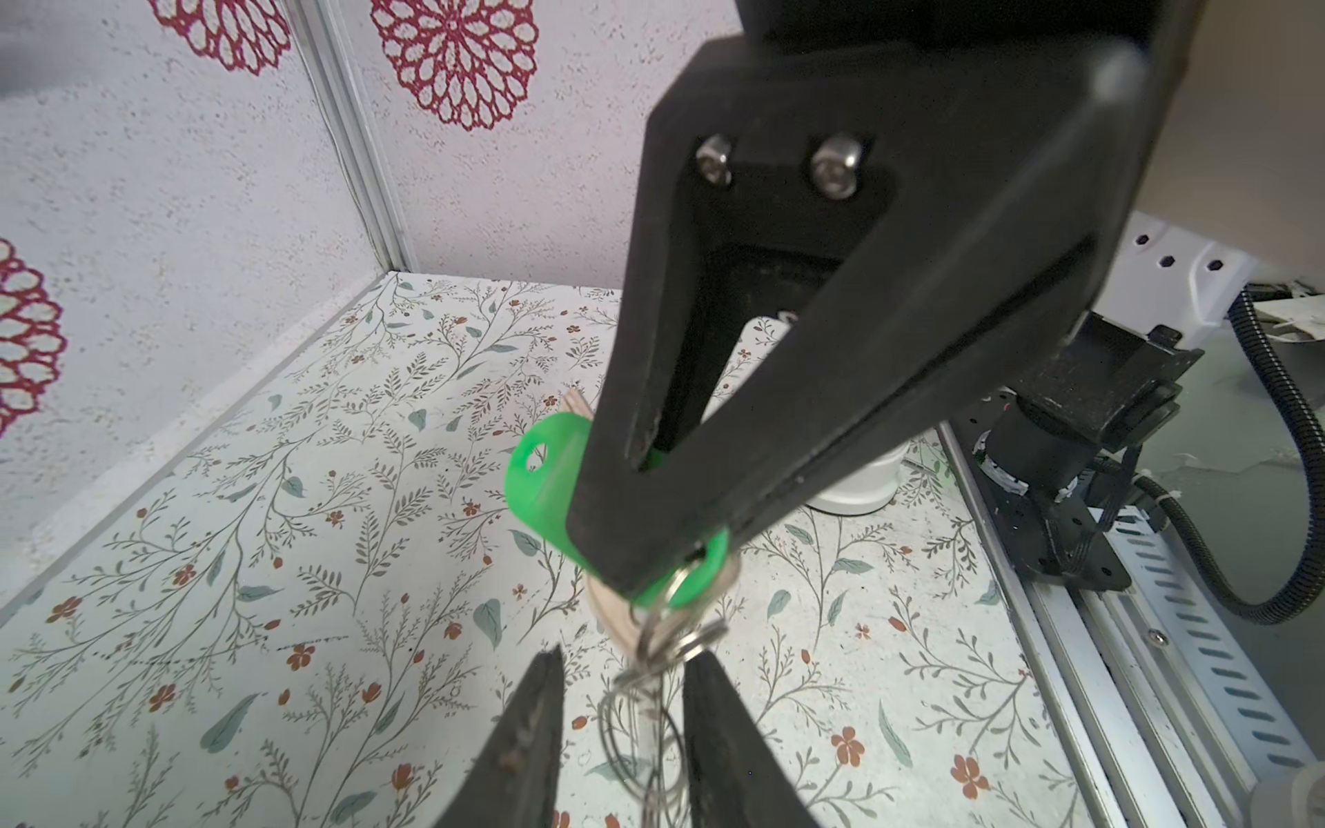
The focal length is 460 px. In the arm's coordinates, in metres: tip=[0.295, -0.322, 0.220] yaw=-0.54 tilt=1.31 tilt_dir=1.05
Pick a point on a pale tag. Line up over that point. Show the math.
Pale tag: pixel (608, 609)
Where the gripper would land: (618, 677)
Gap right in the picture ≈ -0.001 m
Gap up in the picture ≈ -0.003 m
Picture right, in the arm's axes = (cos(yaw), sin(yaw)) = (cos(-0.54), sin(-0.54)) = (0.858, -0.514)
Picture up, in the arm's axes = (-sin(yaw), cos(yaw)) = (0.514, 0.858)
Move = gap right × picture right + gap up × picture up = -0.001 × (0.858, -0.514) + (-0.003) × (0.514, 0.858) = (-0.002, -0.002) m
Goal = tip + move = (0.295, -0.322) + (-0.002, -0.002) = (0.293, -0.324) m
Distance to move = √((-0.002)² + (-0.002)²) = 0.003 m
Lined up before the move (within 0.02 m)? 0.003 < 0.02, so yes
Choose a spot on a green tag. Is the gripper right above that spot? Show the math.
Green tag: pixel (546, 466)
Where the gripper would land: (618, 677)
Gap right in the picture ≈ -0.013 m
Gap up in the picture ≈ 0.023 m
Picture right, in the arm's axes = (cos(yaw), sin(yaw)) = (cos(-0.54), sin(-0.54)) = (0.858, -0.514)
Picture up, in the arm's axes = (-sin(yaw), cos(yaw)) = (0.514, 0.858)
Move = gap right × picture right + gap up × picture up = -0.013 × (0.858, -0.514) + 0.023 × (0.514, 0.858) = (0.001, 0.026) m
Goal = tip + move = (0.295, -0.322) + (0.001, 0.026) = (0.296, -0.296) m
Distance to move = √(0.001² + 0.026²) = 0.026 m
Lined up (within 0.02 m)? 0.026 ≥ 0.02, so no
